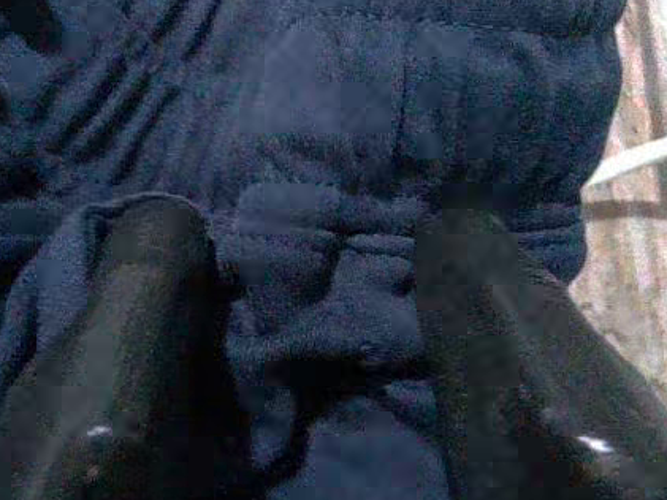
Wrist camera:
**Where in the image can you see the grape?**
Not in the image

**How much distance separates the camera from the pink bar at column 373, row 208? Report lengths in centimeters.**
Not in this picture

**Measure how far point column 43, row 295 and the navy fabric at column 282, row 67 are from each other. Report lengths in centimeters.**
4.9 centimeters

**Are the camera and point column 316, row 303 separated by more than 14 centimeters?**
No

